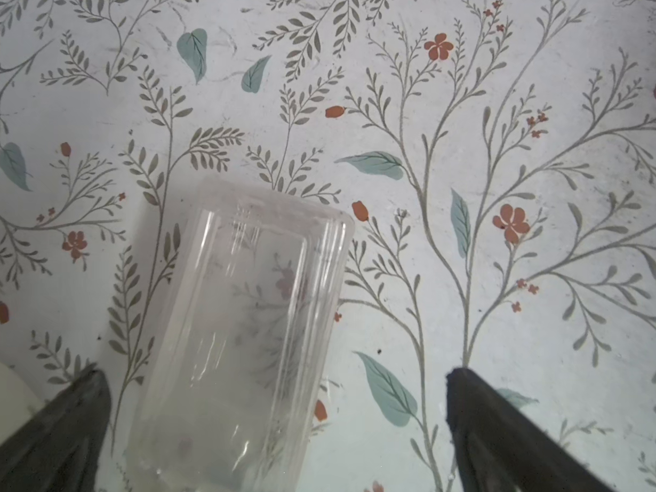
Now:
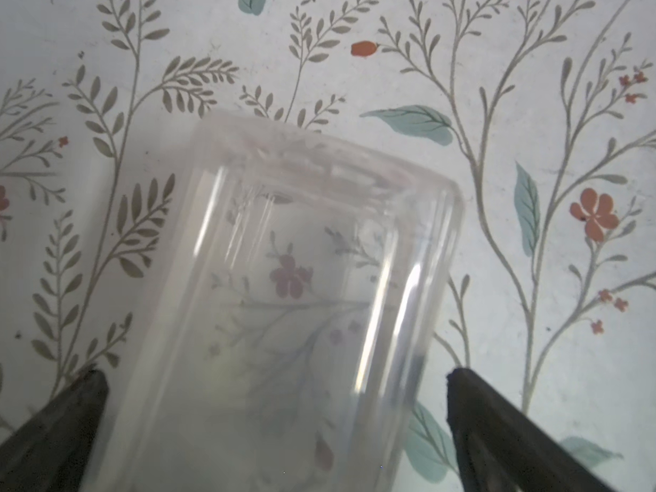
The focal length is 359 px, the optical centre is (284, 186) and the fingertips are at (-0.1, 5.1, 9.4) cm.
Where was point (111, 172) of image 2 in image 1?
[157, 216]
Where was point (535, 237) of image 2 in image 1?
[467, 243]
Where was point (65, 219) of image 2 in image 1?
[127, 252]
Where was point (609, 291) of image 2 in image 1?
[524, 280]
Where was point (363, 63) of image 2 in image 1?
[335, 123]
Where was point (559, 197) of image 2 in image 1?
[484, 212]
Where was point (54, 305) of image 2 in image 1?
[123, 315]
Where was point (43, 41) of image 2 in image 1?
[103, 124]
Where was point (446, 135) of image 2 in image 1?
[398, 172]
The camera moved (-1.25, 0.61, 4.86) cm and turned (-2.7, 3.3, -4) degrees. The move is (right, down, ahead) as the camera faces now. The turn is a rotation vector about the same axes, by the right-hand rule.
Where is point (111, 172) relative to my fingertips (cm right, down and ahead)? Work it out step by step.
Same point in image 1: (157, 216)
Lens distortion: small
Corrected for the turn = (157, 216) rotated by (2.7, -3.3, 4) degrees = (132, 190)
Disparity in x = 132 - 111 = 21 px
Pixels from centre = 132 - 284 = -152 px
Depth = (focal length · move right - pixels from centre · move ahead) / disparity = (359 · (-1.25) - (-152) · 4.86) / 21 = (-448.75 - (-738.72)) / 21 = 289.97 / 21 = 13.8 cm
Right of the camera = (x - centre x) · depth / focal length = (111 - 284) · 13.8 / 359 = -6.7 cm
Down from the camera = (y - centre y) · depth / focal length = (172 - 186) · 13.8 / 359 = -0.5 cm
From the fingertips = (right, down, depth) - fingertips = (-6.7, -0.5, 13.8) - (-0.1, 5.1, 9.4) = (-6.6, -5.6, 4.4) cm
Would closing now pinch that exact spot? no
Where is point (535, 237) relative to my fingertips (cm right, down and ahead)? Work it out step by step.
Same point in image 1: (467, 243)
Lens distortion: small
Corrected for the turn = (467, 243) rotated by (2.7, -3.3, 4) degrees = (437, 236)
Disparity in x = 437 - 535 = -98 px
Pixels from centre = 437 - 284 = 153 px
Depth = (focal length · move right - pixels from centre · move ahead) / disparity = (359 · (-1.25) - 153 · 4.86) / (-98) = (-448.75 - 743.58) / (-98) = -1192.33 / (-98) = 12.2 cm
Right of the camera ≈ 8.7 cm
Down from the camera ≈ 1.6 cm
From the fingertips = (right, down, depth) - fingertips = (8.7, 1.6, 12.2) - (-0.1, 5.1, 9.4) = (8.8, -3.5, 2.8) cm
Would closing now pinch that exact spot? no
